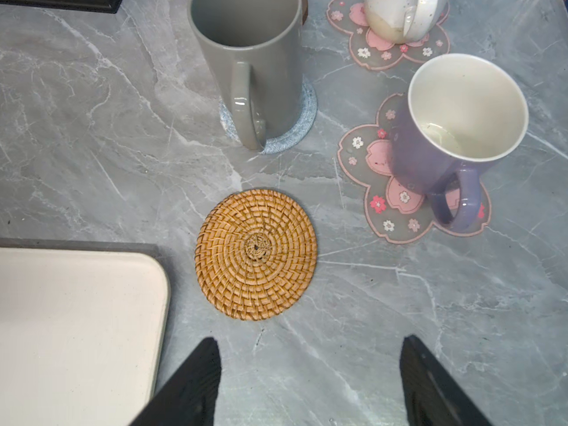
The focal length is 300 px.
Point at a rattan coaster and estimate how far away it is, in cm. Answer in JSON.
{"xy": [256, 241], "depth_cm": 26.5}
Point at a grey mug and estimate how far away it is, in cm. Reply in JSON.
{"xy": [245, 8], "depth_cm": 24.2}
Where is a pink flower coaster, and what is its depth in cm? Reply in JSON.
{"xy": [400, 217], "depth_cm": 27.7}
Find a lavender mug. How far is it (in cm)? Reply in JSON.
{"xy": [462, 122], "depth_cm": 27.9}
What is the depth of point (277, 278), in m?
0.254
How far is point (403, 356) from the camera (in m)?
0.092
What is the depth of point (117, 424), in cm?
21.9
